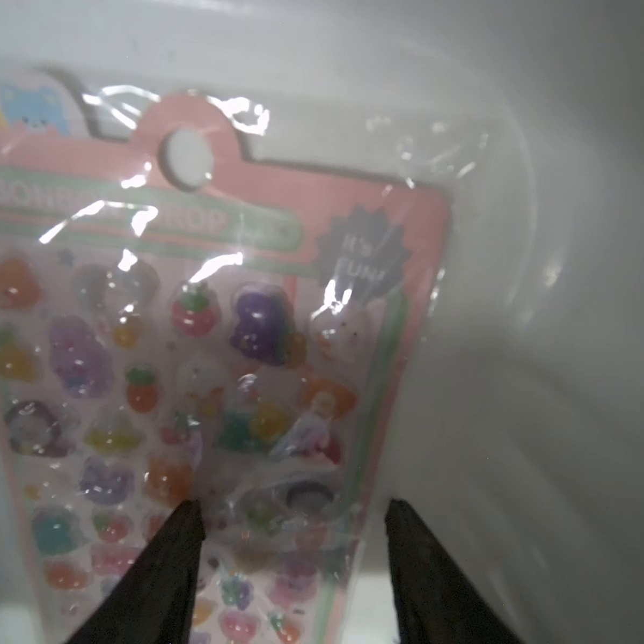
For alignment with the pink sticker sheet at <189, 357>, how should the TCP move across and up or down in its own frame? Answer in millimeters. Left: 26 millimeters, up: 42 millimeters.
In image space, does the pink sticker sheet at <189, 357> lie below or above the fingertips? Above.
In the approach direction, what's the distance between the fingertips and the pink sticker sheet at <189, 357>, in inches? 0.4 inches.
